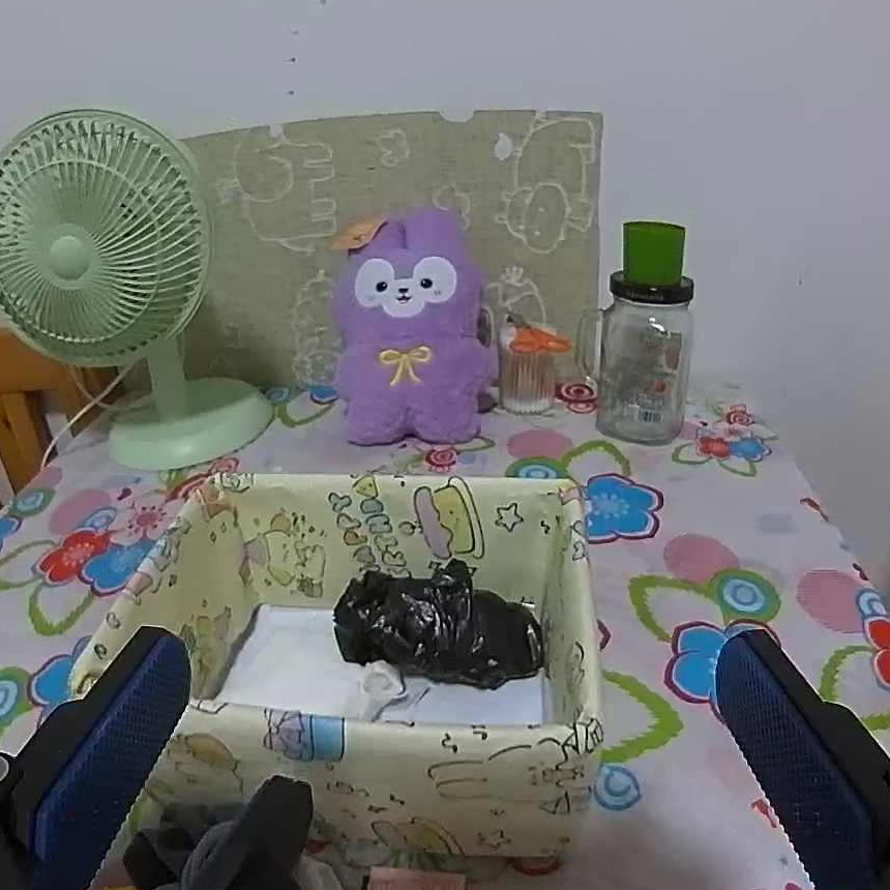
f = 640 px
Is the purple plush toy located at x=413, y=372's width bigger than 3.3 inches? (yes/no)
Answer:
Yes
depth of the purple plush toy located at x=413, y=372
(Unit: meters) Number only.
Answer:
0.535
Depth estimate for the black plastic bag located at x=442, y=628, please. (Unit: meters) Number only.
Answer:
0.294
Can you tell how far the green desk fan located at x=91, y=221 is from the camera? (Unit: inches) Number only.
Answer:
15.4
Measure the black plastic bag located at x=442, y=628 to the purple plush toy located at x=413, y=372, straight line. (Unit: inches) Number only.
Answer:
11.3
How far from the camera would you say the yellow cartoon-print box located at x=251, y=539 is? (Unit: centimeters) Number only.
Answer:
34.0
